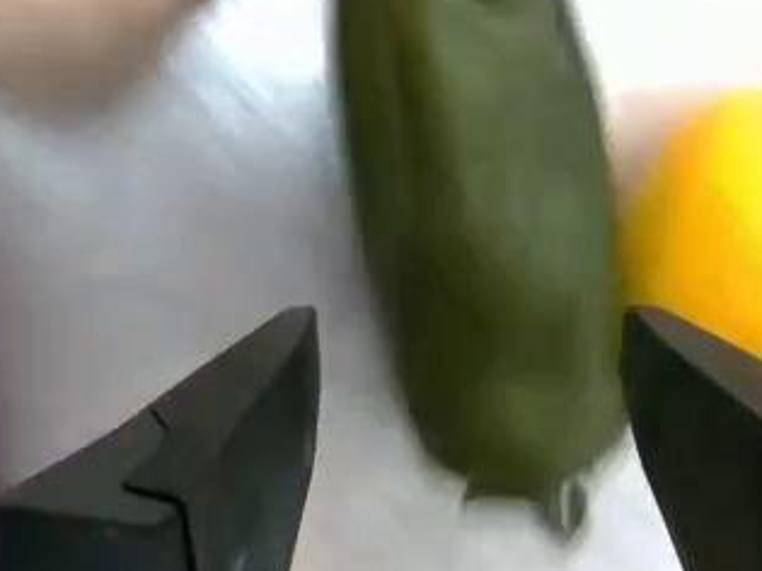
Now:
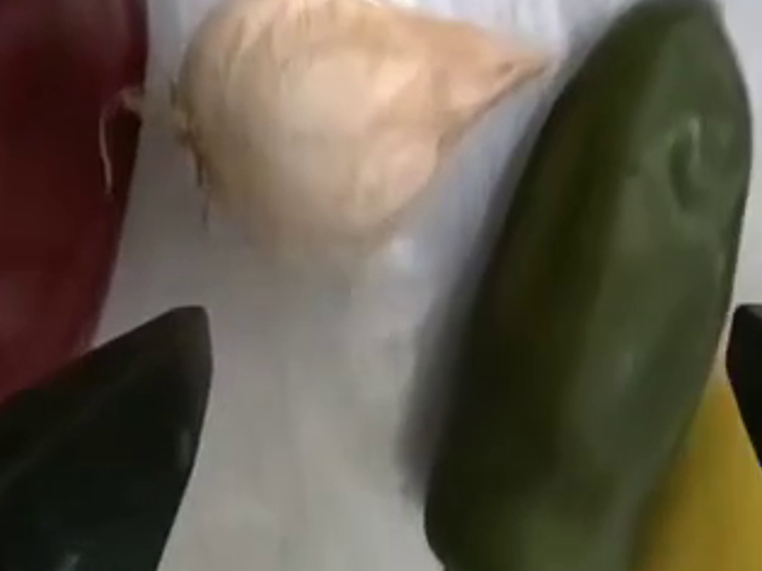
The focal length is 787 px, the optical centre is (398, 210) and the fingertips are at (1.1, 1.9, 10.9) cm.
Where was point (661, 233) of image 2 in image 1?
[490, 54]
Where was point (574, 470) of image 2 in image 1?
[520, 323]
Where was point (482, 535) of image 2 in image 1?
[475, 427]
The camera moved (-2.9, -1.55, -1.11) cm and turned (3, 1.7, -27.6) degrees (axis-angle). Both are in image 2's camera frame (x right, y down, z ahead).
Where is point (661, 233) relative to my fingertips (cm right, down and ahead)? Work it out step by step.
Match in image 1: (490, 54)
Lens distortion: small
Without the rotation = (490, 54) rotated by (-3, -1.7, 27.6) degrees = (518, 149)
Shift in x = 518 - 661 = -143 px
Pixels from centre = 518 - 398 = 120 px
Depth = (focal length · move right - pixels from centre · move ahead) / shift = (787 · (-2.9) - 120 · (-1.11)) / (-143) = (-2282.3 - (-133.2)) / (-143) = -2149.1 / (-143) = 15.0 cm
Right of the camera = (x - centre x) · depth / focal length = (661 - 398) · 15.0 / 787 = 5.0 cm
Down from the camera = (y - centre y) · depth / focal length = (233 - 210) · 15.0 / 787 = 0.4 cm
Offset = (right, down, depth) - fingertips = (5.0, 0.4, 15.0) - (1.1, 1.9, 10.9) = (3.9, -1.5, 4.1) cm
Between the fingers? no
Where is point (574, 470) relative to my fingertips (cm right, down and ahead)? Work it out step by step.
Match in image 1: (520, 323)
Lens distortion: small
Without the rotation = (520, 323) rotated by (-3, -1.7, 27.6) degrees = (422, 402)
Shift in x = 422 - 574 = -152 px
Pixels from centre = 422 - 398 = 24 px
Depth = (focal length · move right - pixels from centre · move ahead) / shift = (787 · (-2.9) - 24 · (-1.11)) / (-152) = (-2282.3 - (-26.64)) / (-152) = -2255.66 / (-152) = 14.8 cm
Right of the camera = (x - centre x) · depth / focal length = (574 - 398) · 14.8 / 787 = 3.3 cm
Down from the camera = (y - centre y) · depth / focal length = (470 - 210) · 14.8 / 787 = 4.9 cm
Offset = (right, down, depth) - fingertips = (3.3, 4.9, 14.8) - (1.1, 1.9, 10.9) = (2.2, 3.0, 3.9) cm
Between the fingers? no
